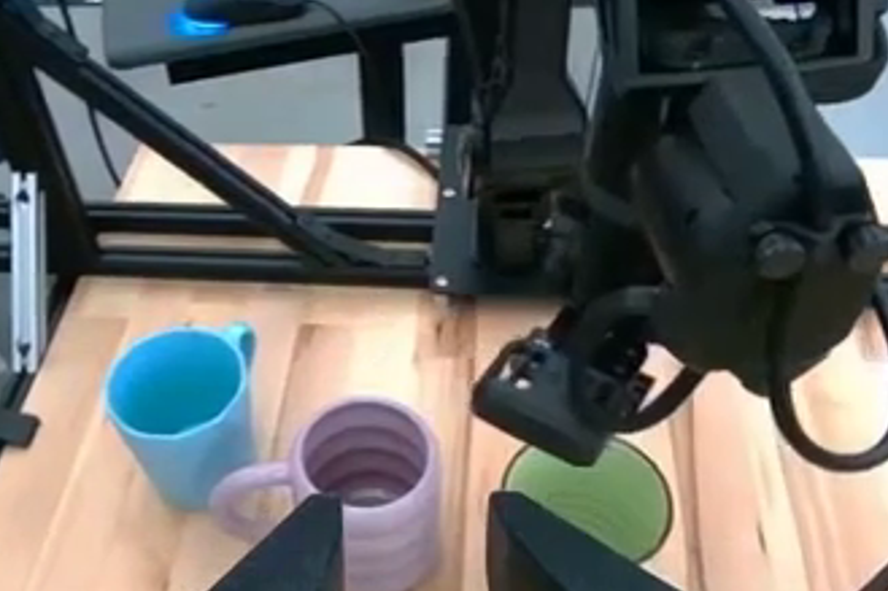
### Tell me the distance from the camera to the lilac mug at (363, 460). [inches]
20.7 in

